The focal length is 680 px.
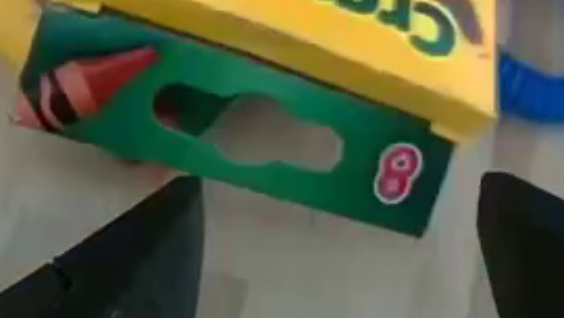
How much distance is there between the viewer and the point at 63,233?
0.115 meters

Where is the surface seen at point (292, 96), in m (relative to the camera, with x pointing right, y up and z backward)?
(0.002, 0.010, -0.109)

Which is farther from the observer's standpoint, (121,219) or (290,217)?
(290,217)

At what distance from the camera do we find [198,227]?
0.327 feet

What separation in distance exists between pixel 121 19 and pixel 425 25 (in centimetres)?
4.8

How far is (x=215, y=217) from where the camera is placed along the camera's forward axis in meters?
0.124

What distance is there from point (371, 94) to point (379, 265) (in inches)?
1.50

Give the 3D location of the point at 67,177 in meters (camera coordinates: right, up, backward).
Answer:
(-0.036, -0.003, -0.117)

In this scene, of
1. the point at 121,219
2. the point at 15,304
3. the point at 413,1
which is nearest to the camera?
the point at 15,304

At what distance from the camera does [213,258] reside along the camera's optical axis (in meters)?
0.122

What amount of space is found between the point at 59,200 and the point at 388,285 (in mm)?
62

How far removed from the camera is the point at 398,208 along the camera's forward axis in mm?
119

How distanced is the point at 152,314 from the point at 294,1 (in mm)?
52

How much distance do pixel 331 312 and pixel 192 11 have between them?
0.199 ft

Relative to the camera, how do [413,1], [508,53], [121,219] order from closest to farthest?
[121,219]
[413,1]
[508,53]

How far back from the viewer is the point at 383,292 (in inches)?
5.14

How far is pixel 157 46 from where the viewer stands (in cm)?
10.4

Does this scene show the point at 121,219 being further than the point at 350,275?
No

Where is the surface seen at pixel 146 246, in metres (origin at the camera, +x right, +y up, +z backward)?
(-0.016, -0.010, -0.080)

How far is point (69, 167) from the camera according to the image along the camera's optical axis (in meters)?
0.117

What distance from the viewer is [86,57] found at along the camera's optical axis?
104 mm

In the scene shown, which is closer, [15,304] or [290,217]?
[15,304]
